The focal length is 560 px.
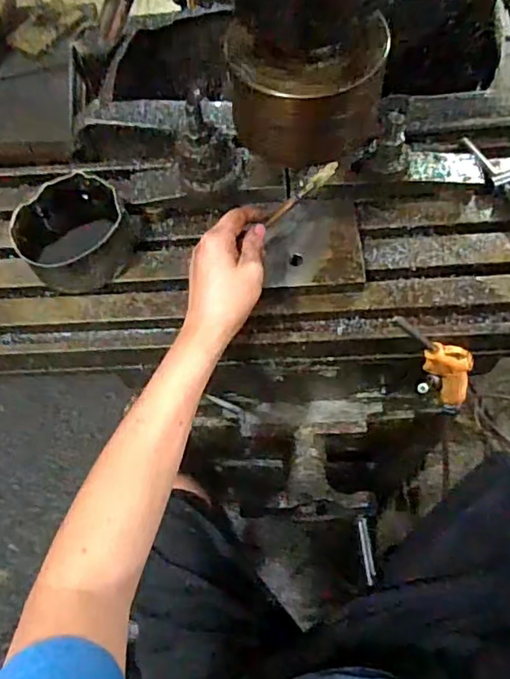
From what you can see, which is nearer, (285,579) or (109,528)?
(109,528)

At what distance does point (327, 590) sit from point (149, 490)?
984 millimetres

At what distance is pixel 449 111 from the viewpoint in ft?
1.995

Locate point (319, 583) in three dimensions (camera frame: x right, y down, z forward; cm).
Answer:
(14.2, 54.2, 124.4)

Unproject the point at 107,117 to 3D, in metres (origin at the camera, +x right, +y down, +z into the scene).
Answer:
(-0.173, -0.261, 0.643)

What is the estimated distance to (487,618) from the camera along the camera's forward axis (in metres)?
0.563

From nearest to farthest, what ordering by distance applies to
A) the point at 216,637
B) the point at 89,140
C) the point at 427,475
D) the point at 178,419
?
1. the point at 178,419
2. the point at 216,637
3. the point at 89,140
4. the point at 427,475

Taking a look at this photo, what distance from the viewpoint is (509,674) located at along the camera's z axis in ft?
1.785

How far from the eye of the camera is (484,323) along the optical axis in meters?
0.531

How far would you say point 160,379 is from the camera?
42.1 centimetres

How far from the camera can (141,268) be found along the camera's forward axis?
22.57 inches

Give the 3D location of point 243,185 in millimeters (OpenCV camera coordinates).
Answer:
(-12, -155, 557)

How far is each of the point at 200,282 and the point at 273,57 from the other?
0.176 m

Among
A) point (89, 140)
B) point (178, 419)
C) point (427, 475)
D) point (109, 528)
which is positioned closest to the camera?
point (109, 528)

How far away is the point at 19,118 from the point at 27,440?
86.3 centimetres

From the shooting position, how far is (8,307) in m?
0.554

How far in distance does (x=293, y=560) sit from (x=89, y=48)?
107.7 centimetres

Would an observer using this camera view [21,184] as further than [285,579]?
No

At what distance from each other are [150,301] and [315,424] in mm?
253

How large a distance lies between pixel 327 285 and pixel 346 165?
0.129 m

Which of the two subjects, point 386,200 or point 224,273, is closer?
point 224,273

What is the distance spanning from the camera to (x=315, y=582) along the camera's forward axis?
49.02 inches

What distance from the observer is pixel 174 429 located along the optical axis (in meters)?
0.415
